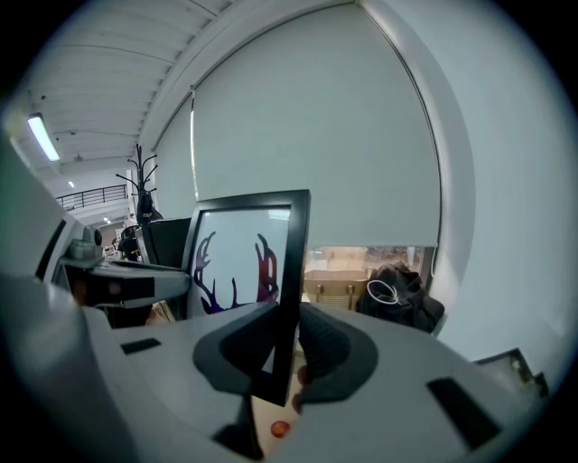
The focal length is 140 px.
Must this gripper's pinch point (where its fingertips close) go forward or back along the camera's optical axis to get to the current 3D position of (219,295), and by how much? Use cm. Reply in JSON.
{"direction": "forward", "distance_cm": 2.0}

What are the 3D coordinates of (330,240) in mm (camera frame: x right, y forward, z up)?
(201, 664, -36)

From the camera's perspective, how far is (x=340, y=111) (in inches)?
19.44

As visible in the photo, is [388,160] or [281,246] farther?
[388,160]

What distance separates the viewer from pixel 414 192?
1.476 feet

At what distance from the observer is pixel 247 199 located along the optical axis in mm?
137

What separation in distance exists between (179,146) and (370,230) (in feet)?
6.45

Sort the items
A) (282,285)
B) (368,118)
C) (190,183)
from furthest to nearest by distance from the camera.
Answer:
(190,183) → (368,118) → (282,285)

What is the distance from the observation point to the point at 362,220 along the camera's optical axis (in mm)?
577

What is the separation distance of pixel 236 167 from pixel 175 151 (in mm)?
1184

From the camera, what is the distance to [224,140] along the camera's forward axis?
0.82 meters

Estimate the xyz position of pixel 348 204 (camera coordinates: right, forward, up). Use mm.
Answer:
(267, 591, 129)

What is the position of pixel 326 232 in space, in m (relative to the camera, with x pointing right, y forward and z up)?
(0.182, 0.665, 0.000)

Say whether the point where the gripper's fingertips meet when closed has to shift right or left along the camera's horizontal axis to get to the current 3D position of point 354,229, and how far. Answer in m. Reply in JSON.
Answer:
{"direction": "right", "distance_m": 0.309}

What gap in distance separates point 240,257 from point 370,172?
62.7 cm

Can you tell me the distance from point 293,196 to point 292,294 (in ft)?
0.29

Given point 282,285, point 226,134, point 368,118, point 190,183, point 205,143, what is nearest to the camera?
point 282,285

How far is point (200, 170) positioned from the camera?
100.1 centimetres

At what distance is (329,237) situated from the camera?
0.66 metres

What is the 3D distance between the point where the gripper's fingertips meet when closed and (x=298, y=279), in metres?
0.02

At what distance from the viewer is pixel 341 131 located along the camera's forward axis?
1.710 ft

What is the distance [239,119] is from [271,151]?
1.264 ft

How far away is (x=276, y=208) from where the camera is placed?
0.420ft

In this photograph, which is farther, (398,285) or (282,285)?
(398,285)

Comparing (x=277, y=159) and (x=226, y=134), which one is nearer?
(x=277, y=159)

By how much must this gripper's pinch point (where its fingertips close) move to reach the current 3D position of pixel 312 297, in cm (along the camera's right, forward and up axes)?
(12.3, 53.9, -27.1)

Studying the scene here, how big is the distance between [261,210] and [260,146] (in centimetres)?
76.9
